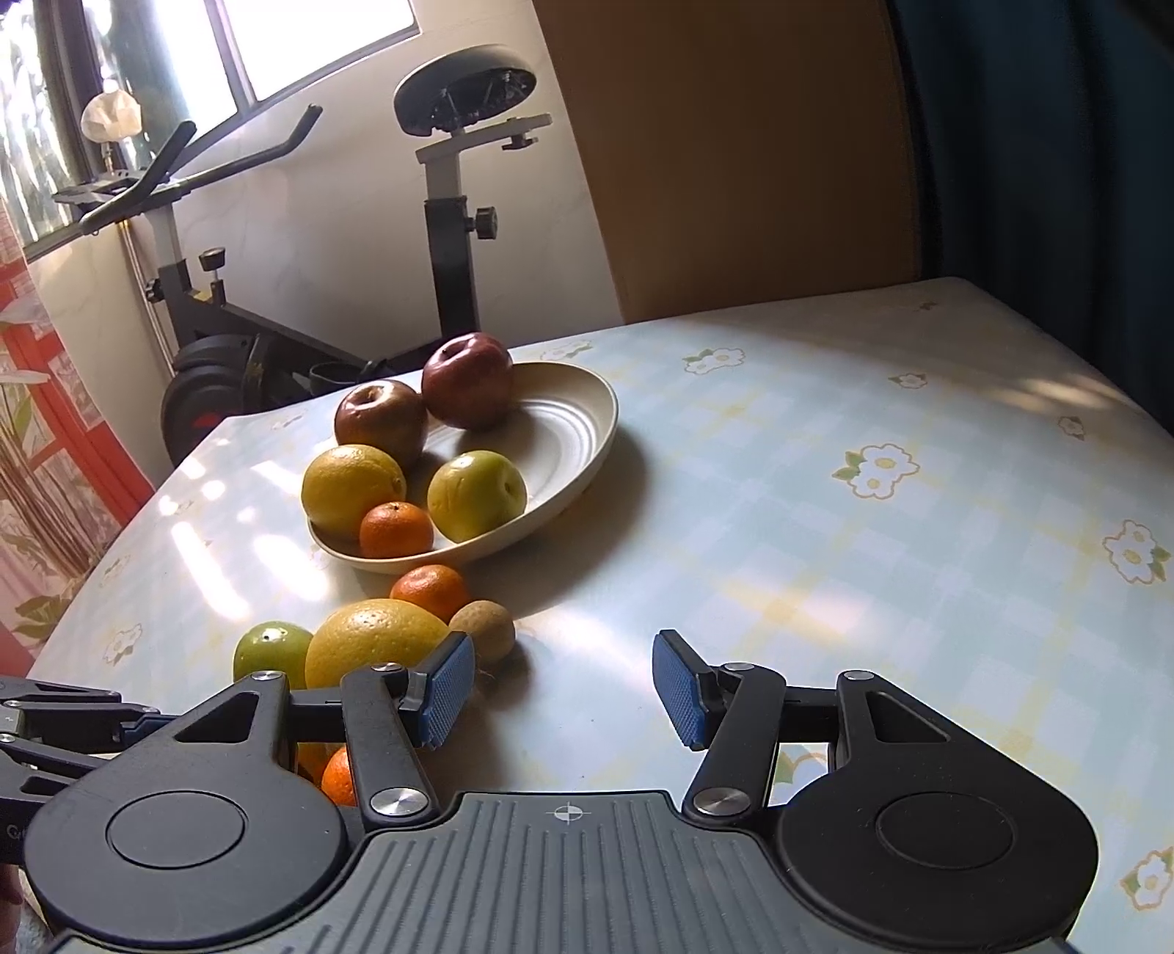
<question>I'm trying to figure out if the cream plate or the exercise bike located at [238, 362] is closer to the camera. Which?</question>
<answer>The cream plate</answer>
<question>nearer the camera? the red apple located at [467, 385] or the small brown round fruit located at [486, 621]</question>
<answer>The small brown round fruit</answer>
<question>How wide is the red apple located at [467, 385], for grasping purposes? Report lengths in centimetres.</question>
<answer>About 5.9 cm</answer>
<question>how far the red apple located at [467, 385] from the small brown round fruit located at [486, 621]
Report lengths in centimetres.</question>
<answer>About 17.7 cm</answer>
